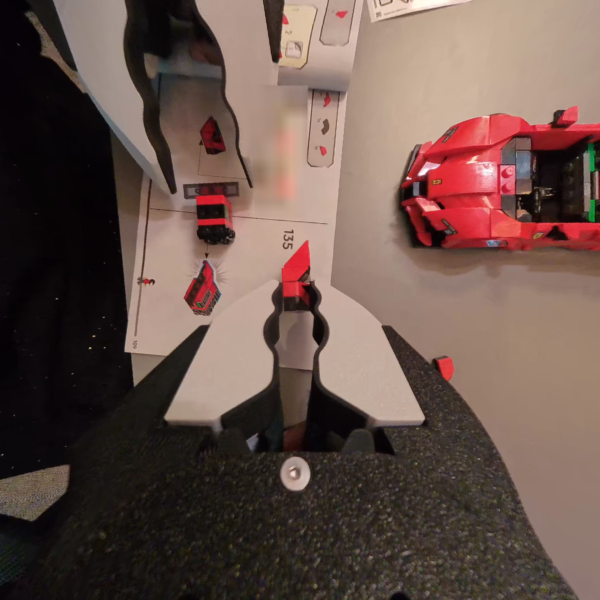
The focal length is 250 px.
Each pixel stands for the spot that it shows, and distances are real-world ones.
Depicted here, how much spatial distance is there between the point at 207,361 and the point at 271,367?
0.02 metres

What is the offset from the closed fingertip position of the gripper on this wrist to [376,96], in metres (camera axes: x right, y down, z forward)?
(0.051, -0.122, 0.017)

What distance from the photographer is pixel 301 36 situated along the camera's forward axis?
5.87 inches

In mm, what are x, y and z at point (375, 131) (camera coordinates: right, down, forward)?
(49, -108, 162)

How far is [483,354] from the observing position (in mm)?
157

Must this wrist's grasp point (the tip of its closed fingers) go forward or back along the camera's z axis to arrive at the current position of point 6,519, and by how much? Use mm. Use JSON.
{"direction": "forward", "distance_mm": 71}

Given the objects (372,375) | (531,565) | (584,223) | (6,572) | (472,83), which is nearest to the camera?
(531,565)

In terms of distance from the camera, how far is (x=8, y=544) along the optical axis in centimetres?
19.9

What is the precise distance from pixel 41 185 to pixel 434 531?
0.24 metres

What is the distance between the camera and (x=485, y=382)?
15.7 centimetres

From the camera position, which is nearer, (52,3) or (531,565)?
(531,565)

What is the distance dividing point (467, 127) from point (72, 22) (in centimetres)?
18.2

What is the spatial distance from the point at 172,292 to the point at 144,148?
0.08 meters

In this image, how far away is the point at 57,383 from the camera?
16.9cm

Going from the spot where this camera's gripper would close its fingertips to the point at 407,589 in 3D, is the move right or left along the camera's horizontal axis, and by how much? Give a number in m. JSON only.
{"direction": "right", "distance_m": 0.018}

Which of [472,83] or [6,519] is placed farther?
[6,519]

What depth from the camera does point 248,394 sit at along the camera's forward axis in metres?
0.07

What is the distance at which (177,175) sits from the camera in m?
0.16

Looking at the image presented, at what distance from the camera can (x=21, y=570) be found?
0.20 m

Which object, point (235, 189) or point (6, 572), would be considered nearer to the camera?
point (235, 189)

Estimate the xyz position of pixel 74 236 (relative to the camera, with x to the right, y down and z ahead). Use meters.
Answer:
(-0.147, -0.042, 0.164)

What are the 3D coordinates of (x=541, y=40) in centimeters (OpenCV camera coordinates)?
(15.3, -16.5, 16.0)

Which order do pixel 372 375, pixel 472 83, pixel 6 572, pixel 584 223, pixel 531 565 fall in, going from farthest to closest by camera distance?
pixel 6 572
pixel 472 83
pixel 584 223
pixel 372 375
pixel 531 565

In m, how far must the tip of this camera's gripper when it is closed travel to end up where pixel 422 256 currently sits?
0.08

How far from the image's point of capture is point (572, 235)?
0.13m

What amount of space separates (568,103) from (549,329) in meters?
0.14

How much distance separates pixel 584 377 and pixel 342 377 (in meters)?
0.18
